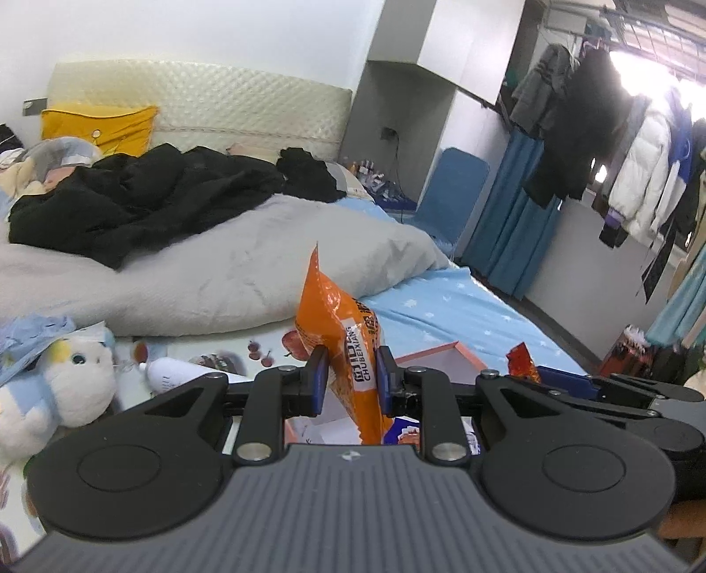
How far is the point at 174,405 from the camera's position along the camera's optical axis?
0.078m

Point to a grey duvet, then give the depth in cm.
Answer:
(212, 273), 59.6 cm

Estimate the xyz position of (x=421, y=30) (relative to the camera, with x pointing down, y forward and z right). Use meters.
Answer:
(-1.343, 1.392, 0.377)

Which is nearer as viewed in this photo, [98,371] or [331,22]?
[98,371]

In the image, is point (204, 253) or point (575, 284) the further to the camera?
point (575, 284)

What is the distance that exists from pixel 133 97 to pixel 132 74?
0.133 metres

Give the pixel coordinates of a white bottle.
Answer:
(177, 373)

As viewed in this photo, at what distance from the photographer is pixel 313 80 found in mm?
1748

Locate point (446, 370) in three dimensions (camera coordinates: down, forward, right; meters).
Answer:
(0.166, 0.559, 0.170)

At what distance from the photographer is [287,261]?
2.272ft

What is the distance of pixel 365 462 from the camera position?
0.057 meters

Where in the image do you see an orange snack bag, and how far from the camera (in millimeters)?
[340, 326], 130 millimeters

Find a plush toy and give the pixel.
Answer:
[66,384]

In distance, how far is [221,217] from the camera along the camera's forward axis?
0.738m

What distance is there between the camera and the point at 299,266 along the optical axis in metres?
0.686

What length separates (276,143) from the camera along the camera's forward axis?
5.864 ft

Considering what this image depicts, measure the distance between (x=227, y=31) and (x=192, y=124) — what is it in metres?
0.575

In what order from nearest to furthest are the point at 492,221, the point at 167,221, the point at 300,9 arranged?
the point at 167,221, the point at 300,9, the point at 492,221

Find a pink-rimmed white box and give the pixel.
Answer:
(446, 362)

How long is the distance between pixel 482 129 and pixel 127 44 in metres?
2.266

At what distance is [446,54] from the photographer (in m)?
1.496

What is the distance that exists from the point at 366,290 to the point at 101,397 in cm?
60.1
